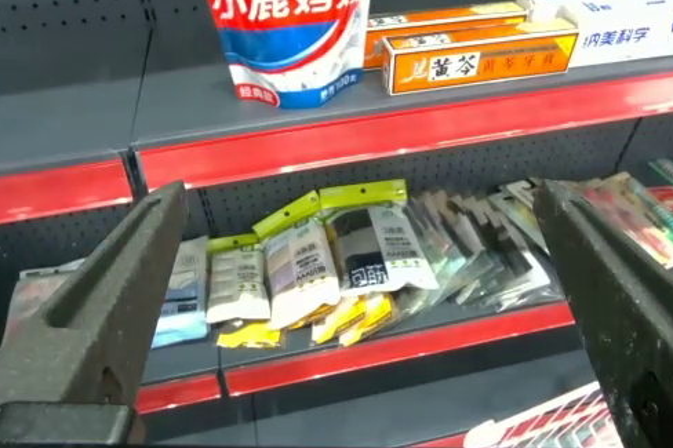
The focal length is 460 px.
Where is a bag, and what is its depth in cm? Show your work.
Location: (291, 26)
Opposite edges: (219, 36), (364, 36)
Size in the image = 364 - 219 = 145 px
True size ≈ 12.8 cm
Distance = focal length * true size / size in the image = 460 * 12.8 / 145 = 40.6 cm
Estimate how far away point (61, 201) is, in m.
0.400
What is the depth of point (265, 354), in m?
0.696
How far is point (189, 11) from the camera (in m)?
0.597
